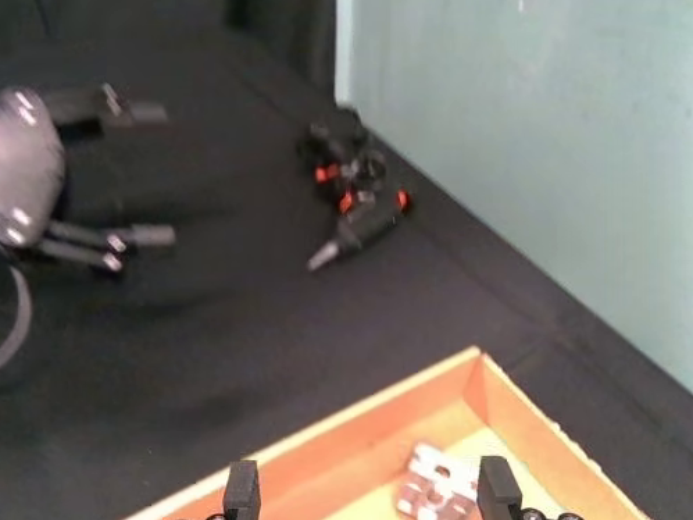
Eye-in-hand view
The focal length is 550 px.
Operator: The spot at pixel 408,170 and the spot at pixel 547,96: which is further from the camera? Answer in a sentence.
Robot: The spot at pixel 547,96 sits farther back.
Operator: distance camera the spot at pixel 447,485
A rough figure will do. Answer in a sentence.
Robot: I'd estimate 24 cm.
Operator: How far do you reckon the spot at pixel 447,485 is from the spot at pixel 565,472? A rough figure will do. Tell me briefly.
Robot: About 7 cm.
